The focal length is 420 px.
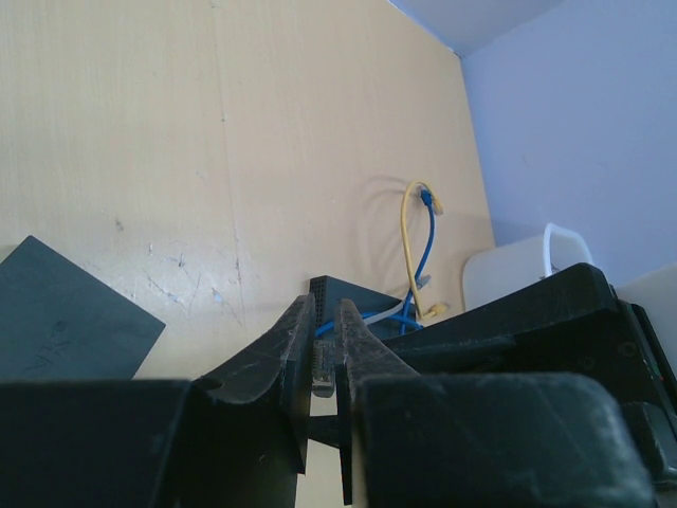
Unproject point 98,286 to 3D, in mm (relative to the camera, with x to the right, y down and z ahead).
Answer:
(-155, 17, 262)

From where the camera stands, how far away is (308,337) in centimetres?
11.1

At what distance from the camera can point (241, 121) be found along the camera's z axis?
40.3cm

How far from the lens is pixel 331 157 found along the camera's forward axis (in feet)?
1.619

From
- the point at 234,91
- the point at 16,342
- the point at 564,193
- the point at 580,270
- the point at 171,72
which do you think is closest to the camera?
the point at 580,270

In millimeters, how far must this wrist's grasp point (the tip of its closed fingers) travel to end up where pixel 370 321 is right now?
307

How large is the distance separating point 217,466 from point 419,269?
54.6 cm

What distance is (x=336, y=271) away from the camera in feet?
1.522

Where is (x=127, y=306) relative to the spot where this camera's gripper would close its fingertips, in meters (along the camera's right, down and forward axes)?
(-0.136, 0.015, 0.123)

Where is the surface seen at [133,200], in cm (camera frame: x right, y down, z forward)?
(-15.7, -4.5, 31.2)

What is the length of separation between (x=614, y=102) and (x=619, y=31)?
0.390ft

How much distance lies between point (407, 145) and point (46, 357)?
0.535 m

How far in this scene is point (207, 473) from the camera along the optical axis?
1.60 inches

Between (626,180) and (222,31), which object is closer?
(222,31)

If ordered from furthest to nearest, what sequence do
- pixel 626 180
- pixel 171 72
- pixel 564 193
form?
pixel 564 193
pixel 626 180
pixel 171 72

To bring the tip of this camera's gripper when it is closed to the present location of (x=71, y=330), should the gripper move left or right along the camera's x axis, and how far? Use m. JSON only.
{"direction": "left", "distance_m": 0.157}

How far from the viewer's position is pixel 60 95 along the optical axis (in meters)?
0.287

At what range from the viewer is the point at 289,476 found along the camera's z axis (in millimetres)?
75

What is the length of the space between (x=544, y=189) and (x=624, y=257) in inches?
7.18

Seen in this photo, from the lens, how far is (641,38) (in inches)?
26.83

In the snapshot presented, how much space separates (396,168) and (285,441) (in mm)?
561

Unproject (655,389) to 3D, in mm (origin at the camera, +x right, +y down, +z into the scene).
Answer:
(104, 43, 136)

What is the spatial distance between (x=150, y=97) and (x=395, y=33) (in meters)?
0.484

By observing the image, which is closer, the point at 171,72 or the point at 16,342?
the point at 16,342

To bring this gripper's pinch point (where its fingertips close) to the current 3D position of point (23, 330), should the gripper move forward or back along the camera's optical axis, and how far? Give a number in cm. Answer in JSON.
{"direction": "forward", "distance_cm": 8.0}

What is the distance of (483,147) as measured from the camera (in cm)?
85.7

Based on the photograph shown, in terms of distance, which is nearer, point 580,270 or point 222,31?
point 580,270
